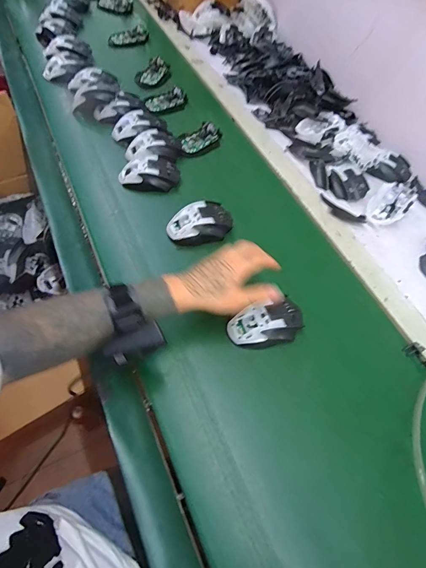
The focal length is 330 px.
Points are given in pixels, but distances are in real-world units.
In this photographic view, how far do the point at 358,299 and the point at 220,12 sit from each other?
934 mm

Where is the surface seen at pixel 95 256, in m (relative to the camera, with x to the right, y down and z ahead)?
(-0.204, -0.047, 0.572)

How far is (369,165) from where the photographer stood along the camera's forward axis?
0.701m

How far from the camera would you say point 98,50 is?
2.941 ft

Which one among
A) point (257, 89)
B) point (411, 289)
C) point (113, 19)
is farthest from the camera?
point (113, 19)

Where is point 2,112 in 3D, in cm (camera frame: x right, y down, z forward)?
(-45.0, -36.7, 70.5)

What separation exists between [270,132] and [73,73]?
496 mm

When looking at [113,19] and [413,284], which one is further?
[113,19]

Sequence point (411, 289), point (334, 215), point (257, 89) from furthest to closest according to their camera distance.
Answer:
point (257, 89) → point (334, 215) → point (411, 289)

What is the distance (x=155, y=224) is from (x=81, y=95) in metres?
0.376

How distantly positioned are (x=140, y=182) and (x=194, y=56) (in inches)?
21.45

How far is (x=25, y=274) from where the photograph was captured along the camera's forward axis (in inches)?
28.26

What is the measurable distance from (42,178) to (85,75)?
331mm

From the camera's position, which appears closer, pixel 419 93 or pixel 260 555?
pixel 260 555

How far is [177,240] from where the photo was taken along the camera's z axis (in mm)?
581

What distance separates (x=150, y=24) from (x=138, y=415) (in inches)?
48.37

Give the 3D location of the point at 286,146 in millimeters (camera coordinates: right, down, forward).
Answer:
(167, -314, 753)

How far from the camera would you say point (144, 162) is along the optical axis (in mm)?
635

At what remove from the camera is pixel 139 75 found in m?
0.845

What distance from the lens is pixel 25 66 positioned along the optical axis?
0.825 metres

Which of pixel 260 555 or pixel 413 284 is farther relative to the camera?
pixel 413 284

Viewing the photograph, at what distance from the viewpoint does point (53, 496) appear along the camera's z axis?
51.1 centimetres

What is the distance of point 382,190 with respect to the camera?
67.2 cm
